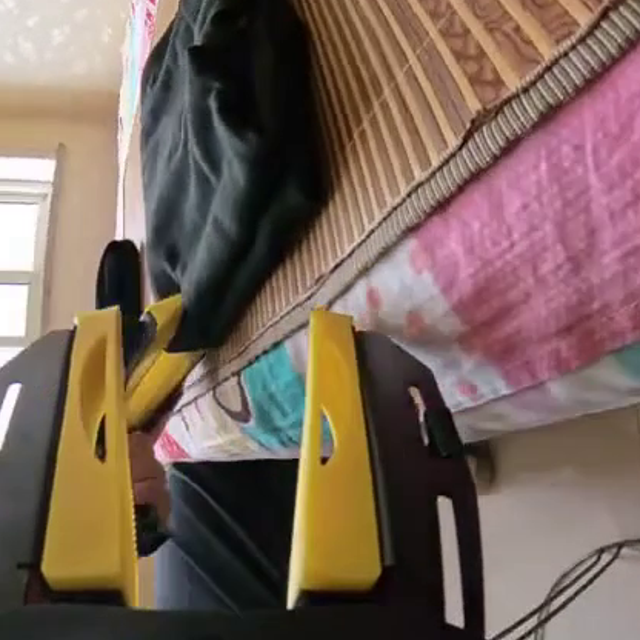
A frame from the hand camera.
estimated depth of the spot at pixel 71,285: 1438 mm
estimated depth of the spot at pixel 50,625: 39 mm
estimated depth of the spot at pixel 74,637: 39 mm
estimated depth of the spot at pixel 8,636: 36 mm
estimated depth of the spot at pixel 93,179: 1565 mm
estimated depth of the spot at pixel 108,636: 40 mm
